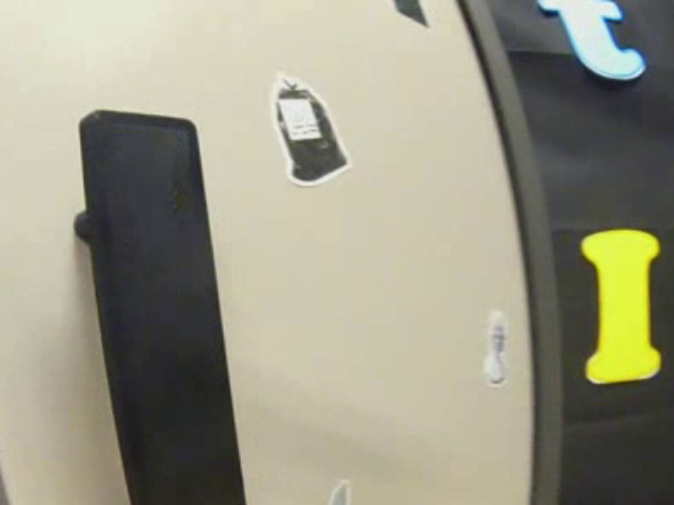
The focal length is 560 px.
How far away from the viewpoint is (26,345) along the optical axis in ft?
0.338

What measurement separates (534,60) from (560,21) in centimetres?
12.8

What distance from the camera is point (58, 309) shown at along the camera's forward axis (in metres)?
0.111

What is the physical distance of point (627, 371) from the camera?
83.3 cm

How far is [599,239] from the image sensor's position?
853 millimetres

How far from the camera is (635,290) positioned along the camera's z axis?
840 mm

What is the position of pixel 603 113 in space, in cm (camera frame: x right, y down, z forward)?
(48.0, -29.0, 86.5)

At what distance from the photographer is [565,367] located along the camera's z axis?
0.847 meters

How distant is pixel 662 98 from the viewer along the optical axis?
0.852m

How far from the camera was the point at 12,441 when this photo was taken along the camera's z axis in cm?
9.6

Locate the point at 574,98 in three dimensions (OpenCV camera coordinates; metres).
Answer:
(0.427, -0.317, 0.872)

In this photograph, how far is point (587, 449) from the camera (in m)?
0.832

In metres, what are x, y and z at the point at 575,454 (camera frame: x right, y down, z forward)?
(0.436, 0.377, 0.835)

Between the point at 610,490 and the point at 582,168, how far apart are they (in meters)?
0.639

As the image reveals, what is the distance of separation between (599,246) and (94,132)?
0.895 meters
